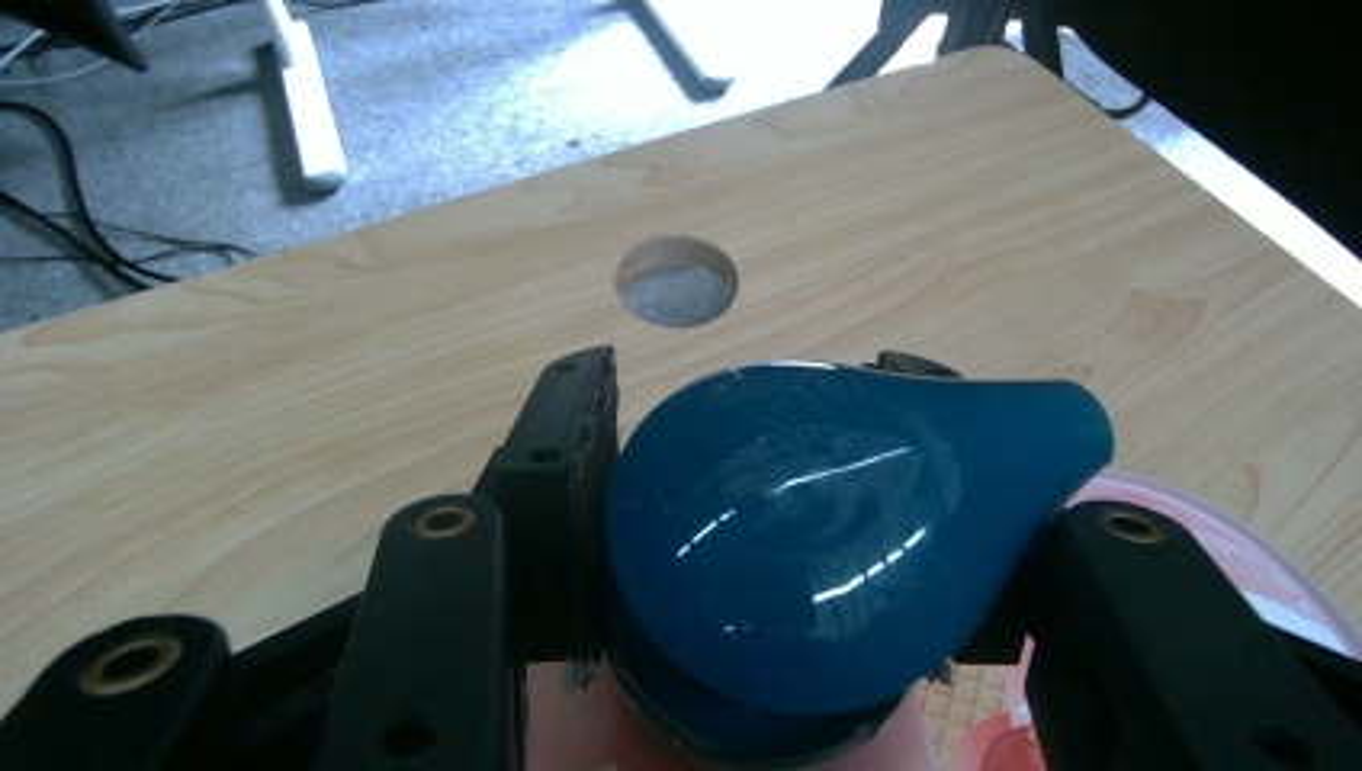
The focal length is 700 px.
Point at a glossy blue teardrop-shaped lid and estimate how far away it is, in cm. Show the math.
Pixel: (820, 538)
Opposite edges: (608, 547), (1005, 578)
Size in the image = √((1005 - 608)² + (578 - 547)²) = 398 px
True size ≈ 4.3 cm
Depth = focal length × true size / size in the image = 700 × 4.3 / 398 = 7.6 cm
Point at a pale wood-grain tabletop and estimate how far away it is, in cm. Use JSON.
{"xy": [322, 387], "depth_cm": 25.1}
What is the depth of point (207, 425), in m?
0.241
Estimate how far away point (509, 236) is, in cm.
29.5
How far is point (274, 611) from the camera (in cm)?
20.7
